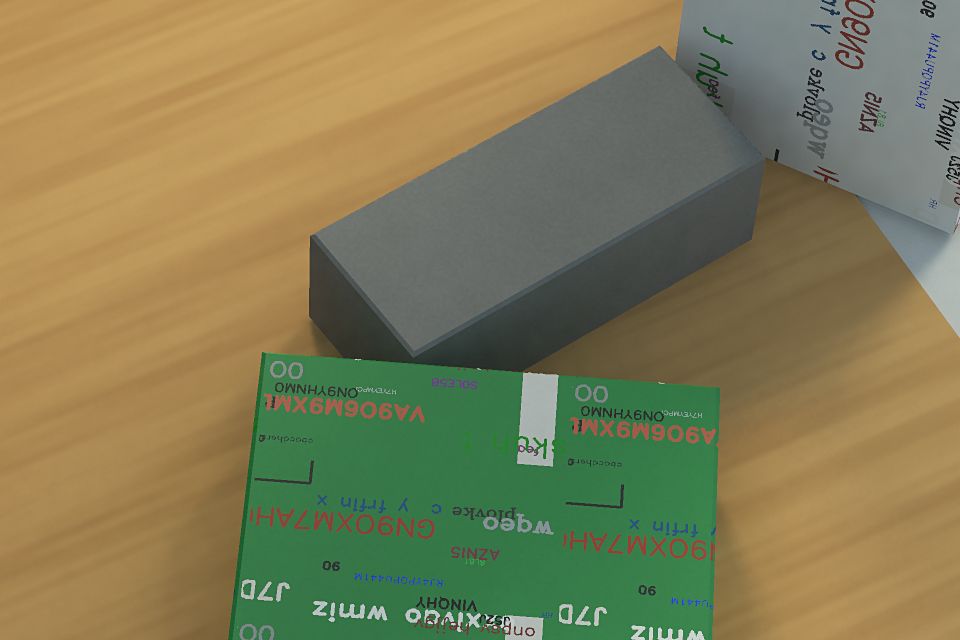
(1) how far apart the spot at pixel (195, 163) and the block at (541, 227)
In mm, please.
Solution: roughly 79 millimetres
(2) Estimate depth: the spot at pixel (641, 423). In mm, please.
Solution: The depth is 671 millimetres.
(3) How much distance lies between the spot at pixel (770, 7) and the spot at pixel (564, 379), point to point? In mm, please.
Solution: It's about 85 millimetres.
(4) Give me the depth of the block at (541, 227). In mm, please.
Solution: It's 695 millimetres away.
